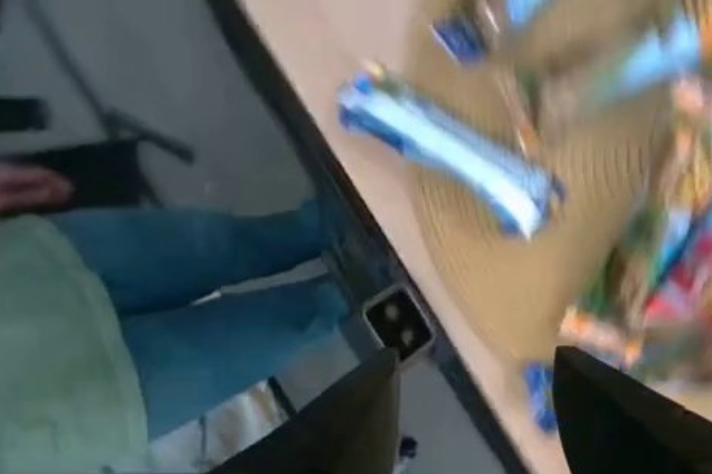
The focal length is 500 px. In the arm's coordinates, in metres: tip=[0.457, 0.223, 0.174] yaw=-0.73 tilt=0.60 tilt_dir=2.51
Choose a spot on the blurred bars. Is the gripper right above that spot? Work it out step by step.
Blurred bars: pixel (452, 147)
Going straight down, the gripper lands at: (643, 207)
Error right in the image: about -0.094 m
Error up in the image: about 0.019 m
Image right, in the arm's axes = (cos(yaw), sin(yaw)) = (cos(-0.73), sin(-0.73)) = (0.745, -0.667)
Image up, in the arm's axes = (-sin(yaw), cos(yaw)) = (0.667, 0.745)
Move = error right * image right + error up * image up = -0.094 * (0.745, -0.667) + 0.019 * (0.667, 0.745) = (-0.057, 0.077) m
New position = tip + move = (0.457, 0.223) + (-0.057, 0.077) = (0.400, 0.300) m
Length of the move = sqrt((-0.057)^2 + 0.077^2) = 0.096 m
Lined up (within 0.02 m)? 0.096 >= 0.02, so no
